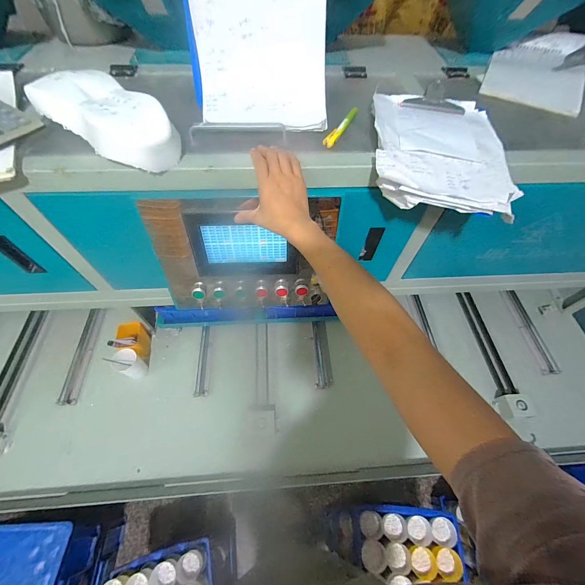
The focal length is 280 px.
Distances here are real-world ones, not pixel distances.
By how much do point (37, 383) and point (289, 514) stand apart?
949 mm

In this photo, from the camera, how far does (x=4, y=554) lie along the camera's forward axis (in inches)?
31.62

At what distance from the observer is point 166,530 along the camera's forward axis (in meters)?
0.992

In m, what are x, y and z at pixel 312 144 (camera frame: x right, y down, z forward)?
(0.033, -0.254, 0.482)

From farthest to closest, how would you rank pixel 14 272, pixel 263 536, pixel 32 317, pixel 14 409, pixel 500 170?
pixel 263 536, pixel 32 317, pixel 14 409, pixel 14 272, pixel 500 170

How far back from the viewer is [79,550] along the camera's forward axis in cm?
76.7

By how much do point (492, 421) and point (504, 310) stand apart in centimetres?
93.1

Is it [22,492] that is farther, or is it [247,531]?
[247,531]

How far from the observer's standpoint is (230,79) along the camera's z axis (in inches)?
18.39

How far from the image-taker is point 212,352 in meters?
0.877

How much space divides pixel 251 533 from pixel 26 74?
4.730 feet

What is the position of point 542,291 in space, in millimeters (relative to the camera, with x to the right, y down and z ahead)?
(850, -3, 958)

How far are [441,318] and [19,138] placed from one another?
1109 mm

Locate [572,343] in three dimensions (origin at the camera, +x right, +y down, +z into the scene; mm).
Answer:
(912, 166, 915)

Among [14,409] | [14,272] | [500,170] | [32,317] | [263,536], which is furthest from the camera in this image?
[263,536]

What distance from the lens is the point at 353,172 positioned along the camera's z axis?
462mm

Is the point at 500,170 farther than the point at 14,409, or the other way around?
the point at 14,409

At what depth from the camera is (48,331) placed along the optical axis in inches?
34.23

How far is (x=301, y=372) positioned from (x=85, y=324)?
0.689 metres

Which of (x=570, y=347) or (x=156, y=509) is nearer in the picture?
(x=570, y=347)

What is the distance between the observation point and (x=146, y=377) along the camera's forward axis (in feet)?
2.719

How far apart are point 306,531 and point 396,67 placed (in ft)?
4.689

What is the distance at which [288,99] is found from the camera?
0.479 m
